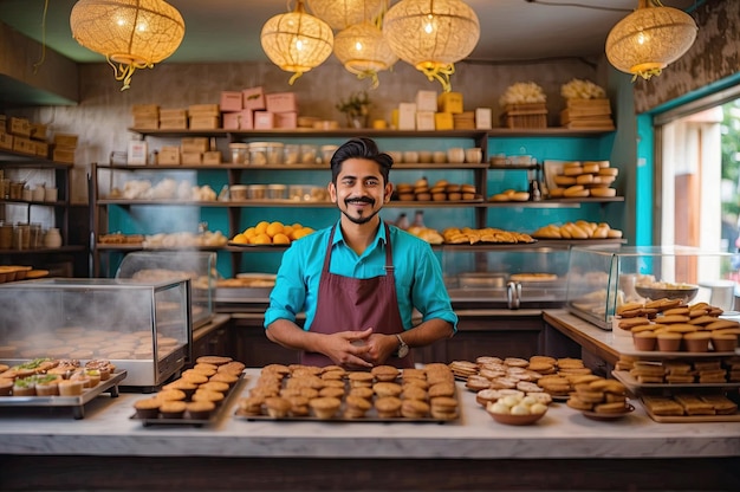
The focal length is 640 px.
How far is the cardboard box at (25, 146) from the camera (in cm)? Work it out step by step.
Endpoints: (12, 143), (36, 148)
Physical span: about 22.1 cm
Span in pixels = sqrt((36 - 12)^2 + (148 - 143)^2) = 25 px
Distance = focal length * physical span / span in pixels = 640 * 22.1 / 25 = 565.8 cm
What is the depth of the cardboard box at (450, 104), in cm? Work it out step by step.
Endpoints: (437, 103), (463, 103)
Physical span: about 24.5 cm
Span in pixels = 463 - 437 = 26 px
Distance = focal length * physical span / span in pixels = 640 * 24.5 / 26 = 603.1 cm
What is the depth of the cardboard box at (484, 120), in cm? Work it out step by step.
Endpoints: (483, 107), (483, 130)
Physical span: about 21.1 cm
Span in pixels = 130 - 107 = 23 px
Distance = focal length * physical span / span in pixels = 640 * 21.1 / 23 = 587.1 cm
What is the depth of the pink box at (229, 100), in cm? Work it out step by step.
Endpoints: (219, 101), (243, 101)
Physical span: about 22.1 cm
Span in pixels = 243 - 219 = 24 px
Distance = focal length * physical span / span in pixels = 640 * 22.1 / 24 = 589.3 cm
